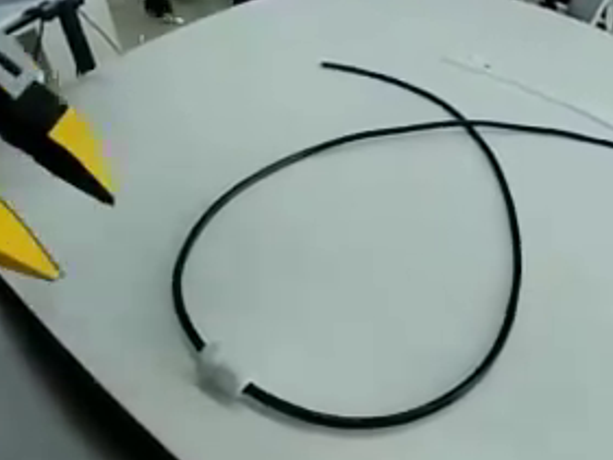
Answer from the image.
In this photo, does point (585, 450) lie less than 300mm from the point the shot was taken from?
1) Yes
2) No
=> 1
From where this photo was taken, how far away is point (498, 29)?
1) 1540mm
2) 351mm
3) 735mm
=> 3
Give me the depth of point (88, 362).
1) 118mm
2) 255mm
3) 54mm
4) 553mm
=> 2
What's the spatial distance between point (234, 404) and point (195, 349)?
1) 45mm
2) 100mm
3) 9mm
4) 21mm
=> 1
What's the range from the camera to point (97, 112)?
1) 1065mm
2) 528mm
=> 2
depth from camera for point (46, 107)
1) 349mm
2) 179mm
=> 2
